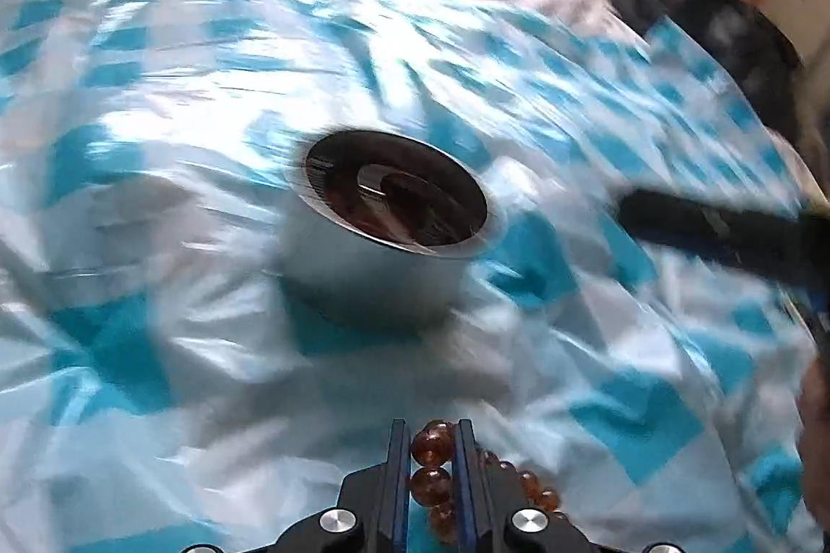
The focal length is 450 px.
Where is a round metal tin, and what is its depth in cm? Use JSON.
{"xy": [384, 255], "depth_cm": 16.3}
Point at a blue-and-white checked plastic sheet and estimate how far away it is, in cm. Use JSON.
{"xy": [64, 284], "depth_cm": 14.4}
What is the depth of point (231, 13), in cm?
34.2
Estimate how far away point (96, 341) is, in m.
0.148
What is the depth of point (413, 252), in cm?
16.4
